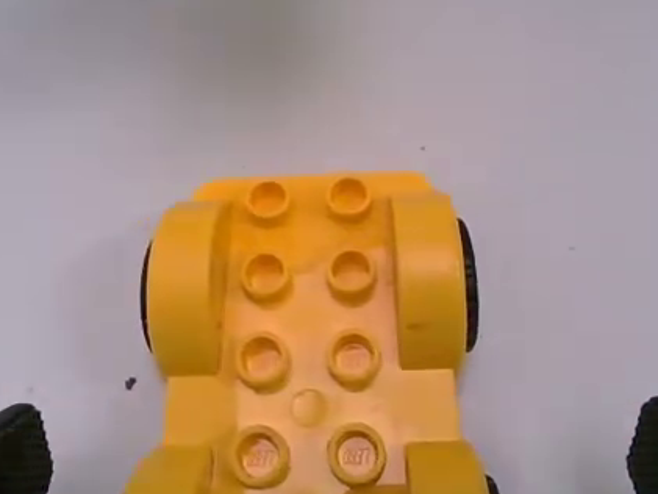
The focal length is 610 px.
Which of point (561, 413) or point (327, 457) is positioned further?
point (561, 413)

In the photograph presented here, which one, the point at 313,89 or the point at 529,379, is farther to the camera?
the point at 313,89

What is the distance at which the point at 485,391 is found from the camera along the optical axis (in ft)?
0.412

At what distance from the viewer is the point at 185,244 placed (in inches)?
4.24

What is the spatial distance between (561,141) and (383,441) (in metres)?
0.091

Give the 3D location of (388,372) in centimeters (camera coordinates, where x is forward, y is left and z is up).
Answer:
(10.7, -1.0, -2.2)

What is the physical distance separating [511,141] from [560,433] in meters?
0.070

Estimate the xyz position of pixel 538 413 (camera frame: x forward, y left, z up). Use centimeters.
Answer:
(12.3, -4.2, -3.3)

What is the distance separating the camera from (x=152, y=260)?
0.351ft

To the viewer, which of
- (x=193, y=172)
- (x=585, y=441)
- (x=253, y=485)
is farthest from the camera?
(x=193, y=172)

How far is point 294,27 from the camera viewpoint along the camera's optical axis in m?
0.173

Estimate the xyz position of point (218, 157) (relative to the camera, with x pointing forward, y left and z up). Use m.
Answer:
(0.155, 0.028, 0.023)

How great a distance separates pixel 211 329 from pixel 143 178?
0.062 meters

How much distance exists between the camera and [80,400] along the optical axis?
5.12 inches

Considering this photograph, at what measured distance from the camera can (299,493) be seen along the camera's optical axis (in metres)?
0.099

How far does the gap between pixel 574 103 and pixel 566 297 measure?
0.054 meters

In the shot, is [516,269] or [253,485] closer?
[253,485]

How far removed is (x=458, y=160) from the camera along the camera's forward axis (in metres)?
0.150

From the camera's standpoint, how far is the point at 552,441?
12.0cm

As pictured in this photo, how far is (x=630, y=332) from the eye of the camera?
0.129 meters

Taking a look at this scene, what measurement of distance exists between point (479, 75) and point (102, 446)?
127 mm

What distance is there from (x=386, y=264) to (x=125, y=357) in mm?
61

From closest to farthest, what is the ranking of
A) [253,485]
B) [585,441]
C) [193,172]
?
1. [253,485]
2. [585,441]
3. [193,172]
